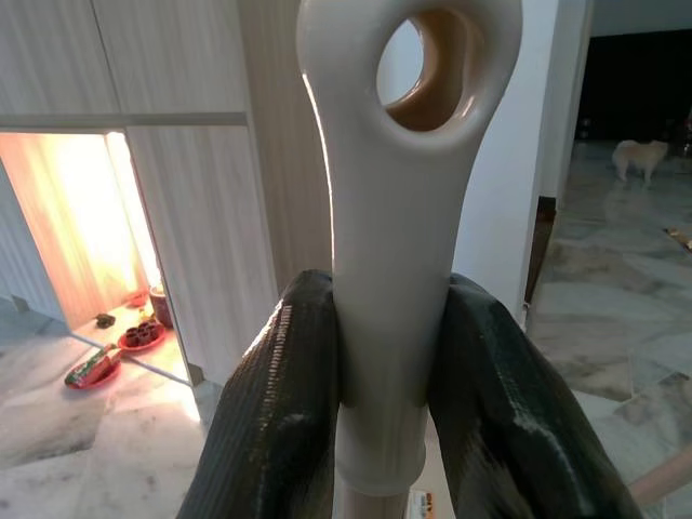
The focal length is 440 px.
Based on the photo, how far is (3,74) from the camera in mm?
1151

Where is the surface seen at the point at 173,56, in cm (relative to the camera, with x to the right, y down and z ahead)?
(-34.3, -38.9, 84.2)

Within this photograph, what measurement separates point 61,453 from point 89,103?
882 mm

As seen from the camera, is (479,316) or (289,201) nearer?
(479,316)

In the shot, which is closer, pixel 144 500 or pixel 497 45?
pixel 497 45

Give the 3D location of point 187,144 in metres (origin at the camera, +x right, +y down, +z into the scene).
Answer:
(-0.343, -0.239, 0.917)

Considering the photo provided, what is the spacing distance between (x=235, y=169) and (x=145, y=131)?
0.252 m

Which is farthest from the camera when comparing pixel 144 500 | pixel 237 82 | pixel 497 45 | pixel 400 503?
pixel 144 500

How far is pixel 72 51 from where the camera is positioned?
3.183 feet

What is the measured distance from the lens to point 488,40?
61mm

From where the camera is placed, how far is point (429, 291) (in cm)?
7.5

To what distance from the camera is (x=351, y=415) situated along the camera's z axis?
8.6 cm

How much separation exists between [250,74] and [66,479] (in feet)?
3.384

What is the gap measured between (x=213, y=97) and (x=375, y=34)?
2.852ft

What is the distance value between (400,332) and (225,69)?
0.842m

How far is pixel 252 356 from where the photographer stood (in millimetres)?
67

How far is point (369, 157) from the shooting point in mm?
63

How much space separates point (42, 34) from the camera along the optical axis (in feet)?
3.285

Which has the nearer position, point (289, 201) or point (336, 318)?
point (336, 318)

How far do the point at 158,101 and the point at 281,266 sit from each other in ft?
1.402

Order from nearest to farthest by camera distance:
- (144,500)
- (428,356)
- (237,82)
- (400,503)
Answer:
(428,356) → (400,503) → (237,82) → (144,500)

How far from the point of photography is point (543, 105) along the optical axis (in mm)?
966

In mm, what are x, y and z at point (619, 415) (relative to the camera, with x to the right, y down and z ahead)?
(686, 404, 1127)
